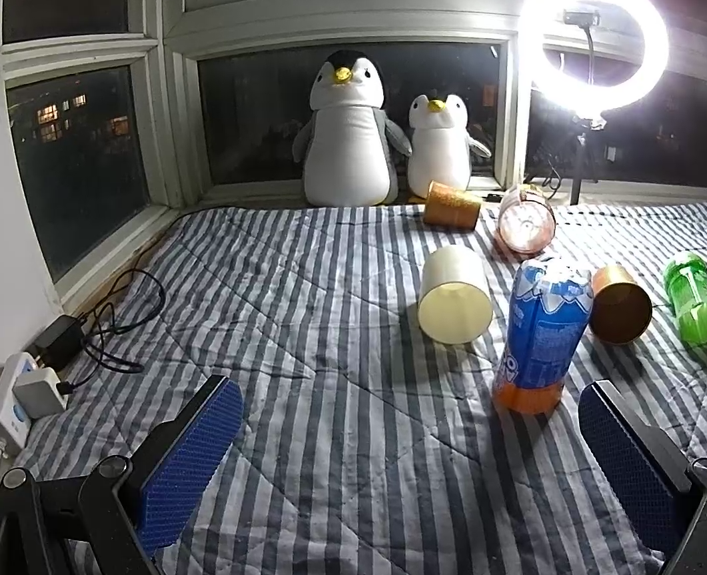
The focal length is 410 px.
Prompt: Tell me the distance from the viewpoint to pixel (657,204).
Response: 69.8 cm.

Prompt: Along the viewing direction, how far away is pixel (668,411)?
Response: 28.2 cm.

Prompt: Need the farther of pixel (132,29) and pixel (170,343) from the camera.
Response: Pixel (132,29).

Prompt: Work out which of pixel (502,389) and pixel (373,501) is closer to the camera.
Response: Pixel (373,501).

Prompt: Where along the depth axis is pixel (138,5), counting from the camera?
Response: 59.3 cm.

